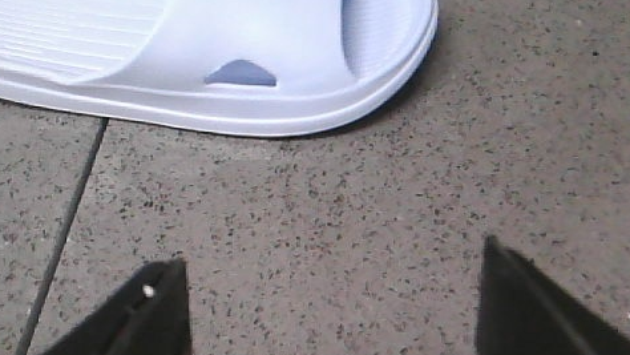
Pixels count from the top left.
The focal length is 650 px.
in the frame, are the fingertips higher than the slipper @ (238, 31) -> No.
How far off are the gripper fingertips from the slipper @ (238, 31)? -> From the fingertips, the distance to the slipper @ (238, 31) comes to 18.4 cm.
